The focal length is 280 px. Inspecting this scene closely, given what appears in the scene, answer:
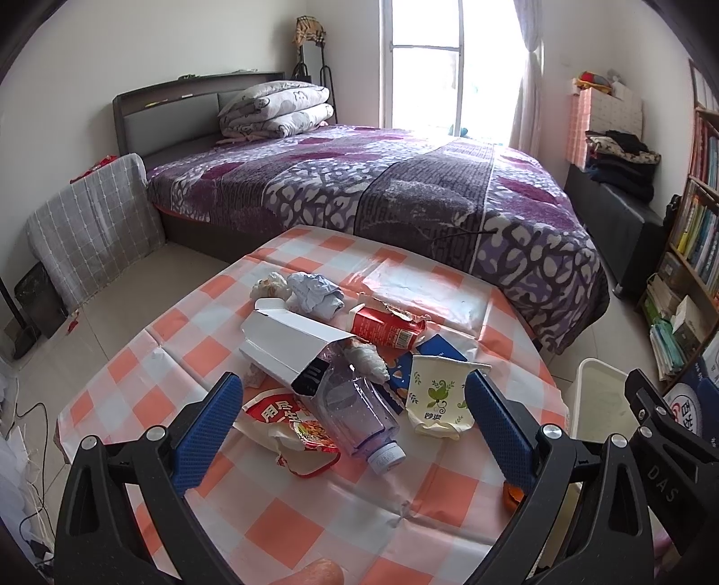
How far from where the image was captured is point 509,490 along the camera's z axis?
188 mm

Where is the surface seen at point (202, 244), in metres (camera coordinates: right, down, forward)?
(-0.628, -0.222, 1.014)

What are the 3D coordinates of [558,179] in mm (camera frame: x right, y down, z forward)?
(1763, -1019, 1746)

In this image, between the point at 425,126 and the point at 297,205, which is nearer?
the point at 297,205

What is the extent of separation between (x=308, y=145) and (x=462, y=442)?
1305 millimetres

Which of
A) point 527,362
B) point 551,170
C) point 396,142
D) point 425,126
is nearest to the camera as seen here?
point 527,362

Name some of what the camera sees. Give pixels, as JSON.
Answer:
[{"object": "orange-and-white checked cloth", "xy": [287, 535]}]

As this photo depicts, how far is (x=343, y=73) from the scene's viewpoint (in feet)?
6.697

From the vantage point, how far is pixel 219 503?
7.57 inches

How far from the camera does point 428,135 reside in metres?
1.439

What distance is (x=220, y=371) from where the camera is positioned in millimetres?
318

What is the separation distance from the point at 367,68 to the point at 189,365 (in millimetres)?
2789

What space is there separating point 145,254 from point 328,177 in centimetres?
107.1

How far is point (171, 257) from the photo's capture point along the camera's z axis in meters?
1.068

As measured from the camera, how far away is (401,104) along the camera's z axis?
214.0 cm

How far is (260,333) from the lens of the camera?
30.0cm

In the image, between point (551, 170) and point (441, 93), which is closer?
point (551, 170)

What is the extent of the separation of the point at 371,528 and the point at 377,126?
2.825 meters
